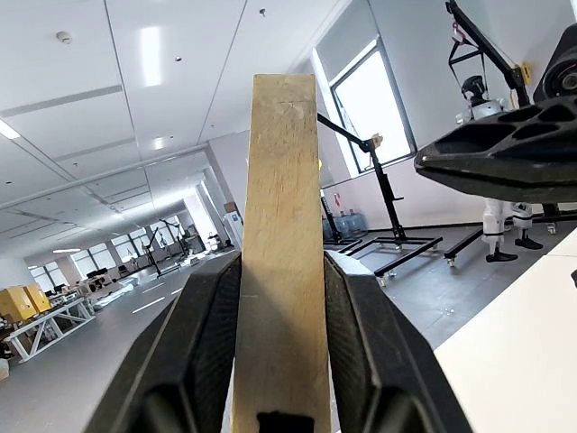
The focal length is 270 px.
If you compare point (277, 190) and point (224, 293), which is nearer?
point (224, 293)

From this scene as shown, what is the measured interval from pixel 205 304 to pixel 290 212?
0.144ft

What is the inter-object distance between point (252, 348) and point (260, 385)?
1.0 cm

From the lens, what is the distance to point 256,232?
9.3 cm

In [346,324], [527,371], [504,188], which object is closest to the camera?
[346,324]

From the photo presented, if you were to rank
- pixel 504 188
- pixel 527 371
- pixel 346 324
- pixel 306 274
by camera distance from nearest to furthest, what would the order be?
pixel 346 324 < pixel 306 274 < pixel 504 188 < pixel 527 371

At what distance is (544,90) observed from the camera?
131mm

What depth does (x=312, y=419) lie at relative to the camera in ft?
0.25

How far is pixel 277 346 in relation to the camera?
81 millimetres

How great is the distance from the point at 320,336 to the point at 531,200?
0.10 meters

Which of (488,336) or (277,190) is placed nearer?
(277,190)

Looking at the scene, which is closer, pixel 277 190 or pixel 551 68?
pixel 277 190

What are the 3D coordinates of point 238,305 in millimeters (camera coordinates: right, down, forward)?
(-15, 21, 84)

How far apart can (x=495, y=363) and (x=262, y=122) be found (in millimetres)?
556

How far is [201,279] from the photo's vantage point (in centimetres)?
7.1

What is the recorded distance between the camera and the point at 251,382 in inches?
3.10

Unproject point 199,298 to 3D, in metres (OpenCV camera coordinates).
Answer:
(-0.021, 0.015, 0.066)

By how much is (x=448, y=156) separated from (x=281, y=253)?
0.316 ft

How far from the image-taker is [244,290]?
86mm

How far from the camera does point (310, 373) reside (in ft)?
0.26

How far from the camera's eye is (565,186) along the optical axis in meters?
0.10

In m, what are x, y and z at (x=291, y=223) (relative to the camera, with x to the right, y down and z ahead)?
(0.001, -0.004, 0.093)
